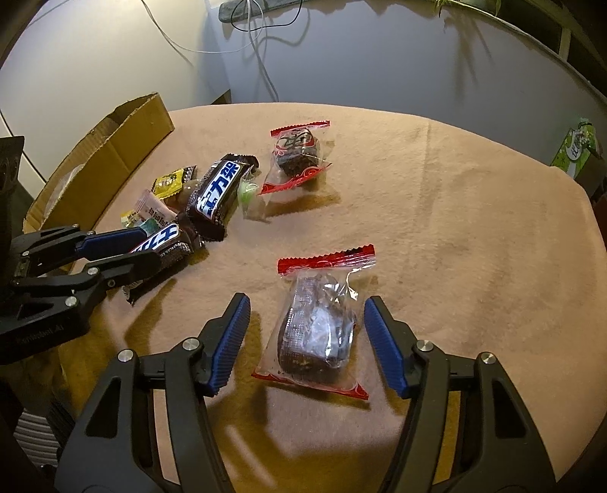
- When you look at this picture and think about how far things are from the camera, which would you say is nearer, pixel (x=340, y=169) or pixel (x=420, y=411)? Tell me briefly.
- Pixel (x=420, y=411) is closest.
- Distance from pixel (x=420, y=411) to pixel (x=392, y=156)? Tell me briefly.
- Just about 7.4 inches.
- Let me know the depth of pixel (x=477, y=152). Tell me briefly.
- About 7.1 inches.
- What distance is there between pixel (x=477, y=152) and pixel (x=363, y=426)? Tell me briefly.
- ~10.0 inches
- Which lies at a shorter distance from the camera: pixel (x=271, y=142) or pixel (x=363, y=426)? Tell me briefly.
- Closer: pixel (x=363, y=426)
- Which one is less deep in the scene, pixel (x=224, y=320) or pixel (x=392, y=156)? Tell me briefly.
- Pixel (x=224, y=320), I think.
